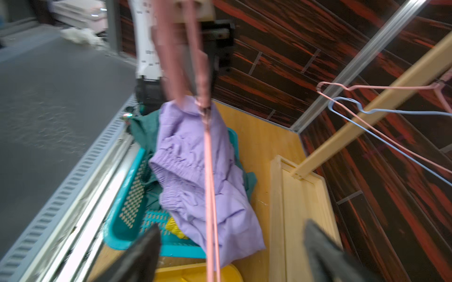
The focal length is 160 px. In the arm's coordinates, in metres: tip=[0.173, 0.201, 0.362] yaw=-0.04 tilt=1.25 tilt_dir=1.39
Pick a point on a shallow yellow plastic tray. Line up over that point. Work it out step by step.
Shallow yellow plastic tray: pixel (190, 272)
Going straight down, the gripper lands at: (159, 279)
Offset right in the image ≈ 0.057 m
Offset up in the image ≈ 0.011 m
Image right, in the arm's axes = (cos(yaw), sin(yaw)) = (cos(-0.04), sin(-0.04)) = (0.999, -0.040)
Image up, in the arm's axes = (-sin(yaw), cos(yaw)) = (0.040, 0.999)
Move = offset right · image right + offset up · image up = 0.057 · (0.999, -0.040) + 0.011 · (0.040, 0.999) = (0.057, 0.009) m
Goal = tip + move = (0.173, 0.201) + (0.057, 0.009) = (0.230, 0.210) m
Distance to move = √(0.057² + 0.009²) = 0.058 m
Lined up to begin with (within 0.02 m)? 0.058 ≥ 0.02, so no
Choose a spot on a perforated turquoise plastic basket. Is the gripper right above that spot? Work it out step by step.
Perforated turquoise plastic basket: pixel (129, 219)
Going straight down, the gripper lands at: (159, 279)
Offset right in the image ≈ -0.092 m
Offset up in the image ≈ 0.083 m
Image right, in the arm's axes = (cos(yaw), sin(yaw)) = (cos(-0.04), sin(-0.04)) = (0.999, -0.040)
Image up, in the arm's axes = (-sin(yaw), cos(yaw)) = (0.040, 0.999)
Move = offset right · image right + offset up · image up = -0.092 · (0.999, -0.040) + 0.083 · (0.040, 0.999) = (-0.089, 0.087) m
Goal = tip + move = (0.173, 0.201) + (-0.089, 0.087) = (0.084, 0.288) m
Distance to move = √((-0.089)² + 0.087²) = 0.124 m
Lined up (within 0.02 m)? 0.124 ≥ 0.02, so no
